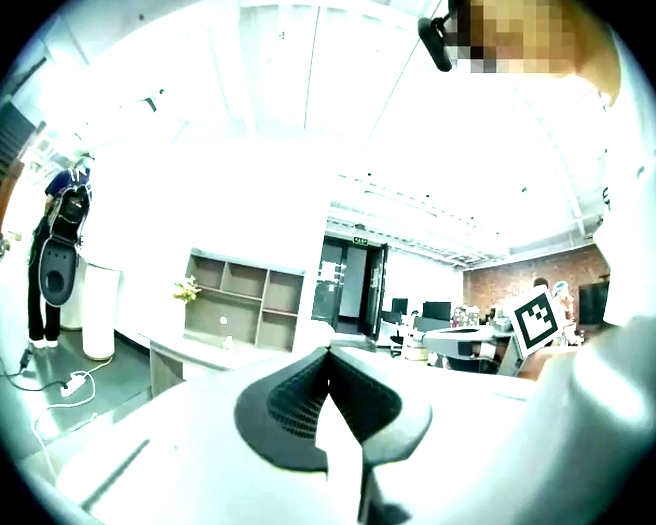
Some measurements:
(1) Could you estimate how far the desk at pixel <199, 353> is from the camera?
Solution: about 2.1 feet
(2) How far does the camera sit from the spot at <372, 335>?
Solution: about 11.0 feet
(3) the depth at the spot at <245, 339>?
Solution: about 3.4 feet
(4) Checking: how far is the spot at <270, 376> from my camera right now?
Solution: about 0.2 feet
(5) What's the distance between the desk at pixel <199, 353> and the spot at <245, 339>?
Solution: about 1.3 feet
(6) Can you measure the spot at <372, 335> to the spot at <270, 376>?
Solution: about 12.4 feet
